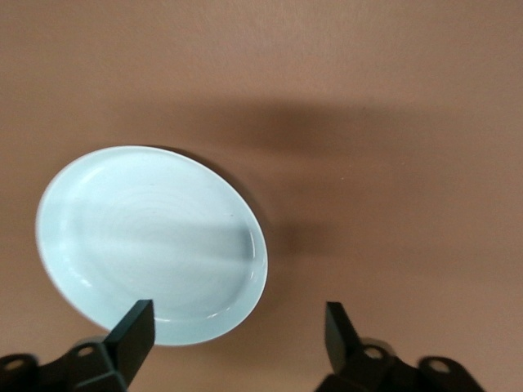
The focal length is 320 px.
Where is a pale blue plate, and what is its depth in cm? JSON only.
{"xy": [151, 242], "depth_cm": 26.7}
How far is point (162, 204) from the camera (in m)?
0.25
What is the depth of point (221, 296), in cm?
27.9
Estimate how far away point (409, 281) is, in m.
0.27
